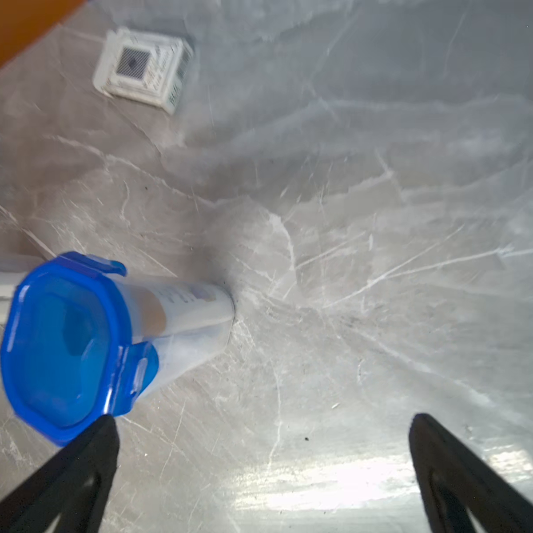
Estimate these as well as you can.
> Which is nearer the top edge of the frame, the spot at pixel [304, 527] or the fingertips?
the fingertips
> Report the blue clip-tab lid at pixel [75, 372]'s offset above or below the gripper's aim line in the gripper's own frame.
down 0.033 m
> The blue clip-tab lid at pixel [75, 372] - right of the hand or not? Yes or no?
no
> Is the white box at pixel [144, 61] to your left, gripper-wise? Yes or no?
yes
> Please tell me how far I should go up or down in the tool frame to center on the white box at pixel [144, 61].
up 0.121 m
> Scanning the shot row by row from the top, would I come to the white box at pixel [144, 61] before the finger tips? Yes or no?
yes
